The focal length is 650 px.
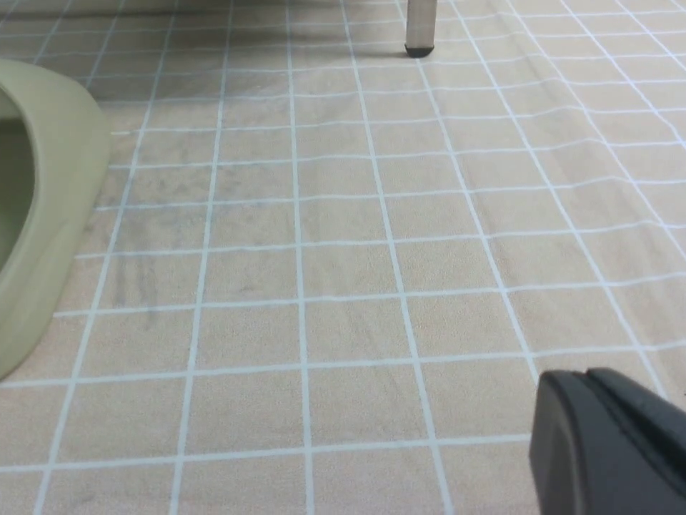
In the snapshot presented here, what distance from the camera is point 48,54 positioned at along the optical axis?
515 millimetres

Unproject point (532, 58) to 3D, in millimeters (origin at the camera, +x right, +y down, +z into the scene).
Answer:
(142, -150, 499)

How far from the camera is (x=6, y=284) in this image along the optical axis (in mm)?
275

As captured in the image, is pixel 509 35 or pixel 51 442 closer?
pixel 51 442

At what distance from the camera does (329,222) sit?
35.7 cm

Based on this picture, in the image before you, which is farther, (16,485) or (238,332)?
(238,332)

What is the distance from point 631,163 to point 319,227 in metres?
0.192

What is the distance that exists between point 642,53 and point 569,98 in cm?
9.5

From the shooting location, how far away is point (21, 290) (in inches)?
11.17

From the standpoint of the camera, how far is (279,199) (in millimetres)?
373

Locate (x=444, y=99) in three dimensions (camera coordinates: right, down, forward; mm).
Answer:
(70, -110, 456)

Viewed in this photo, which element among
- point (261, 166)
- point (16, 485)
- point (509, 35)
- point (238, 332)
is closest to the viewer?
point (16, 485)

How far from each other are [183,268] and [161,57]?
0.249 metres

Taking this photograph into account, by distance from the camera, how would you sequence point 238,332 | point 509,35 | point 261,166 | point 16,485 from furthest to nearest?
point 509,35, point 261,166, point 238,332, point 16,485

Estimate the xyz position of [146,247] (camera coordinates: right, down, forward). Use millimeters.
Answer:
(-105, -5, 342)

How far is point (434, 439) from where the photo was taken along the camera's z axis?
0.849ft

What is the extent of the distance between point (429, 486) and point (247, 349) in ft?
0.326

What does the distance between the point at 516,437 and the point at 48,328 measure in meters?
0.215

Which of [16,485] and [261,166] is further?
[261,166]

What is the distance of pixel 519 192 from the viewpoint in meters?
0.376

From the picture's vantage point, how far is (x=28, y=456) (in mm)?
252

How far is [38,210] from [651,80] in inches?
16.23

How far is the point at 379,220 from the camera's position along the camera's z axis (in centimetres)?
35.8
